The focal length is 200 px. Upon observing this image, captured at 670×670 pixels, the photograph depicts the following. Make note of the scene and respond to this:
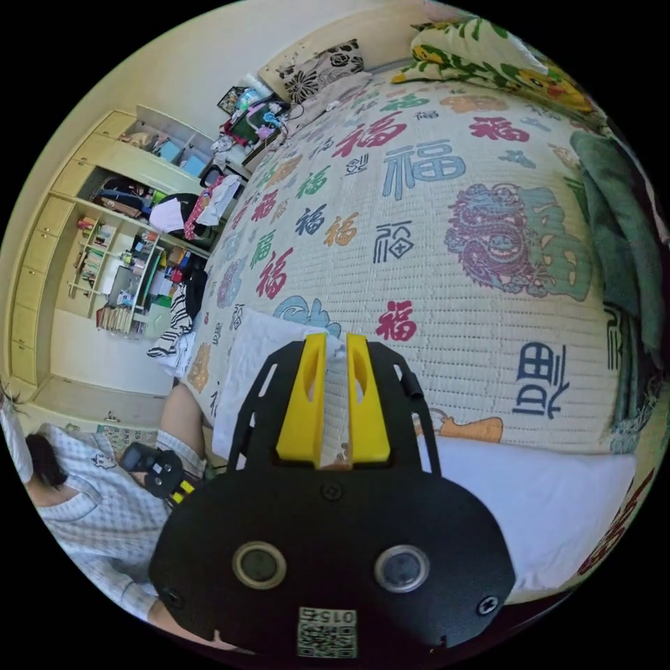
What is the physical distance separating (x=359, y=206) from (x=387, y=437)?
0.30m

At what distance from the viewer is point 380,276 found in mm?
213

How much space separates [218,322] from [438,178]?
1.872ft

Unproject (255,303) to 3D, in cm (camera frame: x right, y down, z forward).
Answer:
(-16.1, -7.3, 36.6)

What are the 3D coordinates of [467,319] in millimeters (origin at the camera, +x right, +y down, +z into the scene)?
(117, -19, 152)

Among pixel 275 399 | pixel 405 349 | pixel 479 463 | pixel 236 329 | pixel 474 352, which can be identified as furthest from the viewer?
pixel 236 329

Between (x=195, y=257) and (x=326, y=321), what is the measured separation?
223.8 centimetres

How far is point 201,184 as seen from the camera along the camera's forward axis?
1.07 m

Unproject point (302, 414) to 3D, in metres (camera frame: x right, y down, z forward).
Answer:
(-0.013, 0.028, 0.071)

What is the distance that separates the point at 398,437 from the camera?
6.3 cm

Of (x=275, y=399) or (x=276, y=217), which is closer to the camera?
(x=275, y=399)

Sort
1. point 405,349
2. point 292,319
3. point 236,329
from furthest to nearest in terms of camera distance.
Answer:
point 236,329, point 292,319, point 405,349

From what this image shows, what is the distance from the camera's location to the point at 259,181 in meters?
0.66

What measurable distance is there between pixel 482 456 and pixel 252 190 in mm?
1040

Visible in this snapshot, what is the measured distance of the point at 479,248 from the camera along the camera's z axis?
0.15 metres

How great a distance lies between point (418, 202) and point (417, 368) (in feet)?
0.66

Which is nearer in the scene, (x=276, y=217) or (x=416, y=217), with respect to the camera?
(x=416, y=217)

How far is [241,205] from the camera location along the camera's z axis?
724 millimetres

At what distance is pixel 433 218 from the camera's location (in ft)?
0.61

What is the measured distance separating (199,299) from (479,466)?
0.88m

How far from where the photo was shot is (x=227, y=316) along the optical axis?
444 mm

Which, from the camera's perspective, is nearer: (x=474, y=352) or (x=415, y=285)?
(x=474, y=352)

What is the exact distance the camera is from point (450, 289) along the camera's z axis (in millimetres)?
165
